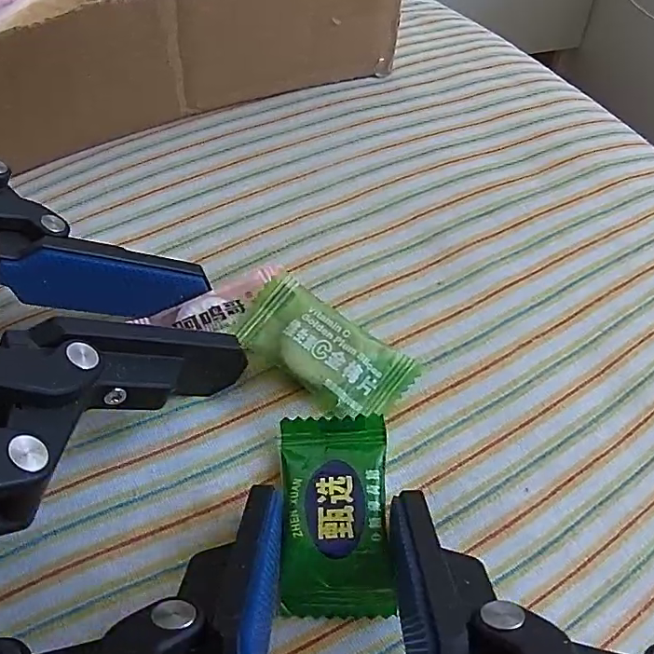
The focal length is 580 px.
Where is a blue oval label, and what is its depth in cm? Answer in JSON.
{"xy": [333, 502], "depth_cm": 11.9}
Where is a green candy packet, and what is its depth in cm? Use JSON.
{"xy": [333, 573], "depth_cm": 11.2}
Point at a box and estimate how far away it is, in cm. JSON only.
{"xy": [306, 2], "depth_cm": 18.6}
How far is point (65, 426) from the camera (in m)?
0.095
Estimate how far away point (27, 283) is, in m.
0.122
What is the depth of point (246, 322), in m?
0.146
